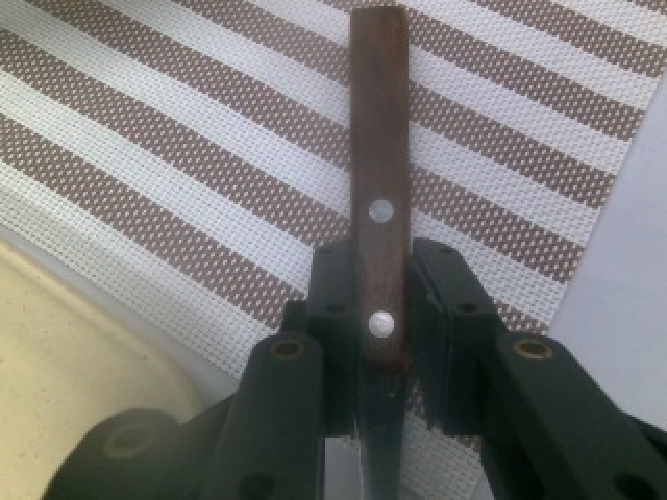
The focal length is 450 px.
Work out how far the point at column 9, row 426 is from the striped placemat at column 107, row 126. Use centimeters.
Answer: 8.0
Along the viewing direction, how far away is the point at column 453, row 59? Use centimeters.
Answer: 12.8
Do you think the point at column 340, row 411 or the striped placemat at column 107, row 126 is closer to the camera?
Answer: point at column 340, row 411
is the point at column 140, row 321 further away than 20cm from cam
Answer: no
How far is the point at column 336, row 228 from where the picture was taken? Use centimeters.
Answer: 11.7
Depth reading at the point at column 211, row 365? Use centimeters.
Answer: 11.0
Please determine how far apart the point at column 336, row 228 and the point at column 140, row 321 are. Use centimeters.
Answer: 5.5
